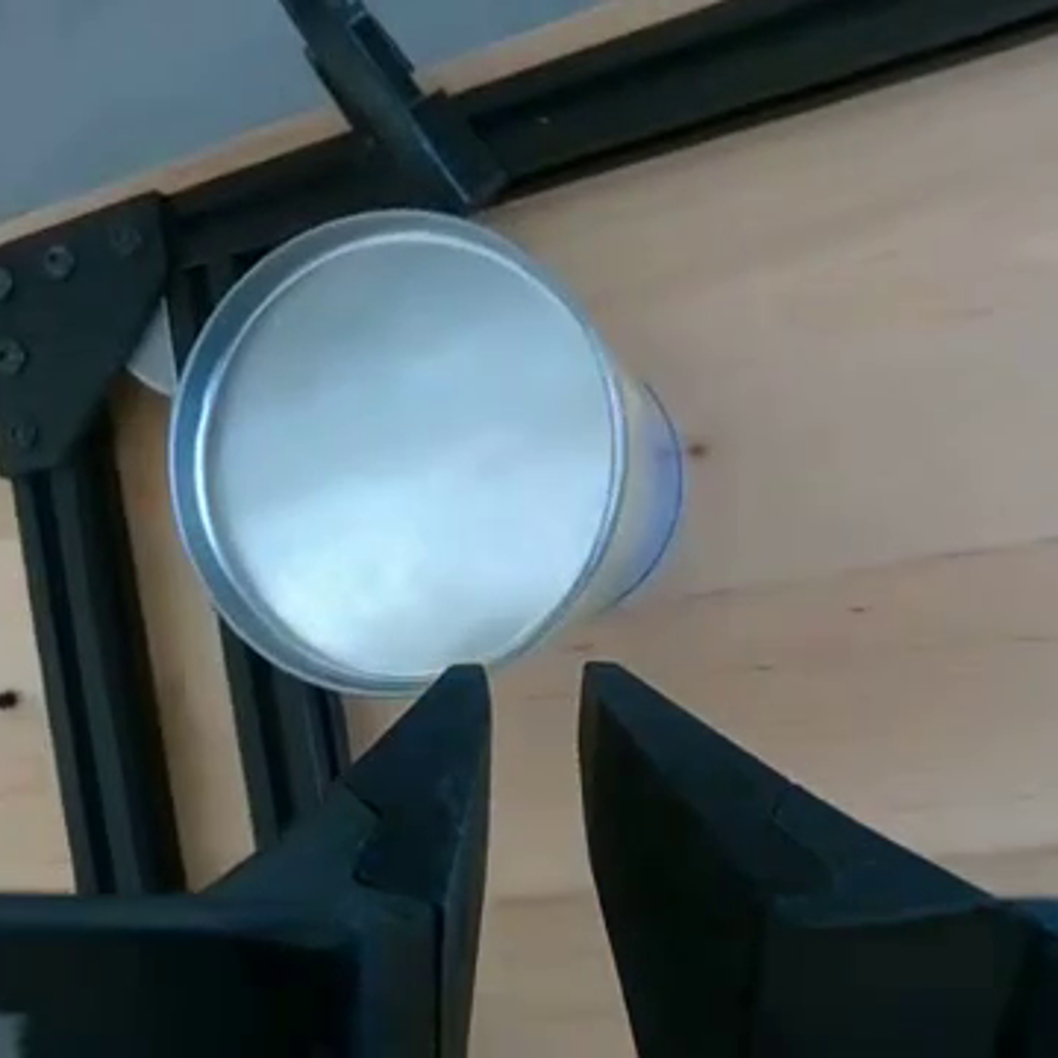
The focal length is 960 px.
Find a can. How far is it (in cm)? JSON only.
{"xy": [424, 459], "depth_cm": 13.3}
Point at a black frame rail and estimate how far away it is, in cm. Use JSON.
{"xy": [745, 60], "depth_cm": 19.8}
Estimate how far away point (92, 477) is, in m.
0.250
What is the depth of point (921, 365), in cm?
19.8
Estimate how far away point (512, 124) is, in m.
0.213
